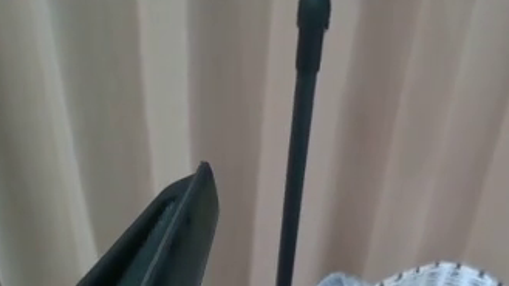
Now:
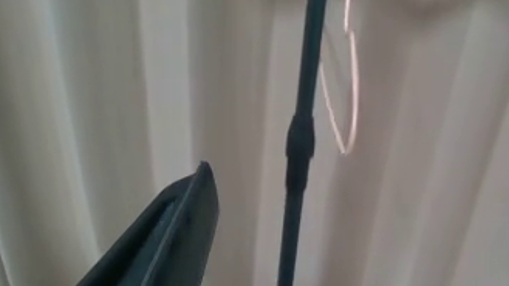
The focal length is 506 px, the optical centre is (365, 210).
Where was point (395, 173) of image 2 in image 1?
[412, 93]
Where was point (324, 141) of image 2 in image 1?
[334, 55]
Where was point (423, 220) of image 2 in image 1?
[442, 150]
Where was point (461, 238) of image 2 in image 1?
[484, 172]
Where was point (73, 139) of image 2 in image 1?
[56, 56]
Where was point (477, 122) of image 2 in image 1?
[504, 28]
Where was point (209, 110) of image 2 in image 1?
[207, 19]
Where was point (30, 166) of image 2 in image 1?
[7, 85]
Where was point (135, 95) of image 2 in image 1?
out of view
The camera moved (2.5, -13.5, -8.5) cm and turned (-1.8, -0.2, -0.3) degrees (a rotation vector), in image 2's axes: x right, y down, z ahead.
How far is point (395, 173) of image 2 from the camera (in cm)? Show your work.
Same point in image 1: (412, 93)
Lens distortion: small
Without the rotation = (412, 93) rotated by (1.8, 0.2, 0.3) degrees = (415, 76)
Disparity in y = 76 - 173 = -97 px
Pixels from centre = 76 - 210 = -134 px
Depth = (focal length · move down - pixels from centre · move ahead) / disparity = (506 · (-13.5) - (-134) · (-8.5)) / (-97) = (-6831 - 1139) / (-97) = -7970 / (-97) = 82.2 cm
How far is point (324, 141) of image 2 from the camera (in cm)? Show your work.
Same point in image 1: (334, 55)
Lens distortion: small
Without the rotation = (334, 55) rotated by (1.8, 0.2, 0.3) degrees = (336, 37)
Disparity in y = 37 - 141 = -104 px
Pixels from centre = 37 - 210 = -173 px
Depth = (focal length · move down - pixels from centre · move ahead) / disparity = (506 · (-13.5) - (-173) · (-8.5)) / (-104) = (-6831 - 1470.5) / (-104) = -8301.5 / (-104) = 79.8 cm
